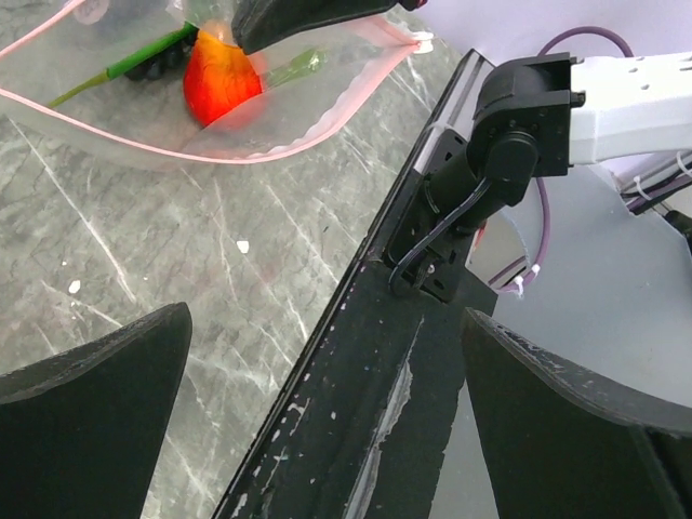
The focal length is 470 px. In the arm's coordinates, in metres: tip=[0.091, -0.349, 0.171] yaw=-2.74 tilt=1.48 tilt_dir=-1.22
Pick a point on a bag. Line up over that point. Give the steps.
Bag: pixel (127, 121)
Spot straight below the gripper: (205, 423)
Gap right in the image ≈ -0.091 m
Gap up in the image ≈ 0.191 m
Image right, in the arm's axes = (cos(yaw), sin(yaw)) = (cos(-2.74), sin(-2.74)) = (-0.920, -0.391)
Image up, in the arm's axes = (-sin(yaw), cos(yaw)) = (0.391, -0.920)
Move = gap right · image right + gap up · image up = -0.091 · (-0.920, -0.391) + 0.191 · (0.391, -0.920) = (0.158, -0.140) m
New position = tip + move = (0.091, -0.349) + (0.158, -0.140) = (0.249, -0.489) m
Length of the move = √(0.158² + (-0.140)²) = 0.211 m
Lined up before the move (within 0.02 m)? 0.211 ≥ 0.02, so no
